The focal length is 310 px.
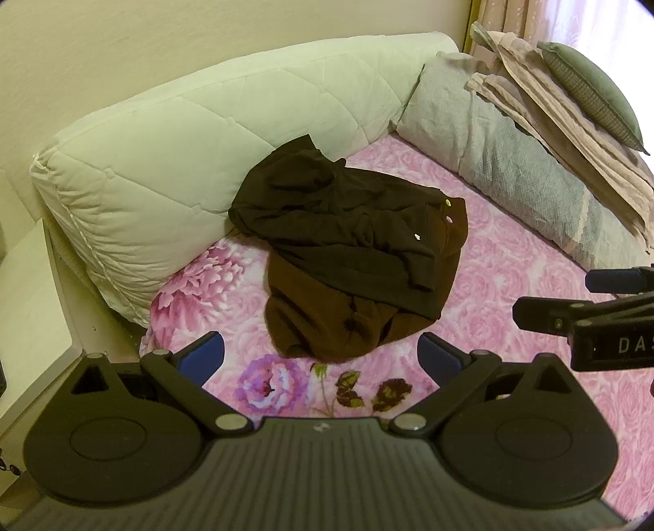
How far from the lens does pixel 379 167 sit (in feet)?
2.334

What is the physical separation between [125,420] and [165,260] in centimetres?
55.3

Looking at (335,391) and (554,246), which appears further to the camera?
(554,246)

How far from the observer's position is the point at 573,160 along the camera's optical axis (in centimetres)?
54.1

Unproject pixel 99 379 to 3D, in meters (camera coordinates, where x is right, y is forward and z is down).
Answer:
(-0.074, 0.072, 0.036)

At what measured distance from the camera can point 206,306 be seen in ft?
1.673

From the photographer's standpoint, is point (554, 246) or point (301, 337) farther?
point (554, 246)

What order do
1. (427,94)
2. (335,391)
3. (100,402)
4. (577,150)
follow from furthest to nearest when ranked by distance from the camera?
(427,94)
(577,150)
(335,391)
(100,402)

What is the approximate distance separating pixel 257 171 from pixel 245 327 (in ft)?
0.964

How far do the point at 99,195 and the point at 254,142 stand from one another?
0.978 ft

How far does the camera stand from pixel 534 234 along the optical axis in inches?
24.13

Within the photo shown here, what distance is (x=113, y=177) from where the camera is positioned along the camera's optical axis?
382mm

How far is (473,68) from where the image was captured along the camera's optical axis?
2.236 feet

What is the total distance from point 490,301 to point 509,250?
0.156m

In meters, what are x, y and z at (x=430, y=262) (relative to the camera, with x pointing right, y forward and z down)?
(0.172, 0.504, -0.012)

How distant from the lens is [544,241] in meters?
0.601

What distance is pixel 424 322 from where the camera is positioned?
0.472 meters
